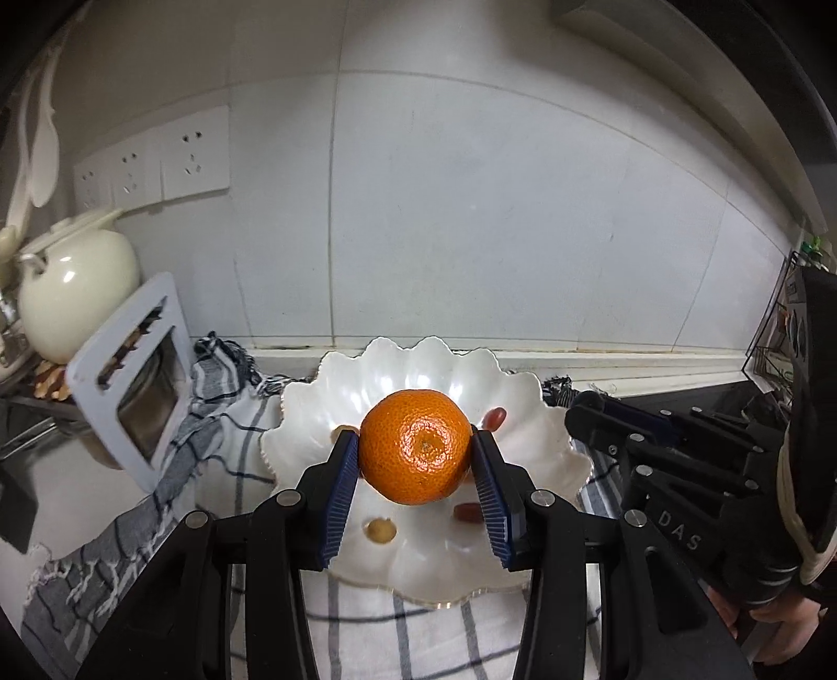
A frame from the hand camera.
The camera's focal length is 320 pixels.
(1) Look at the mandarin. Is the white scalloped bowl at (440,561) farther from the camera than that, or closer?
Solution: farther
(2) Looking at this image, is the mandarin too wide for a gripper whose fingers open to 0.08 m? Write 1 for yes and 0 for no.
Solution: 0
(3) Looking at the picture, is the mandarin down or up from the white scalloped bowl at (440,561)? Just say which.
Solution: up
